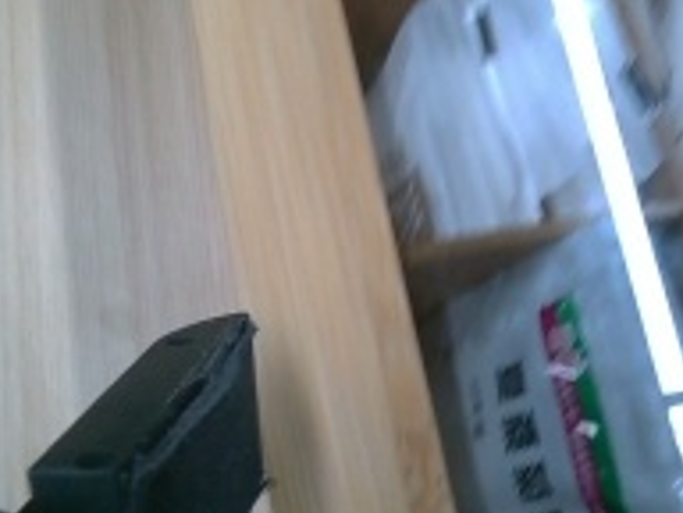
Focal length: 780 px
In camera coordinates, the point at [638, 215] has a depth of 12.6 centimetres.
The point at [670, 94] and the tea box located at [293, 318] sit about 8.4 centimetres from each other.
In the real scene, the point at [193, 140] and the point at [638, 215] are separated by 13.3 centimetres, point to point.
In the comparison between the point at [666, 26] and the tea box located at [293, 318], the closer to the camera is the tea box located at [293, 318].
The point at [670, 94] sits 14.2 centimetres from the camera.
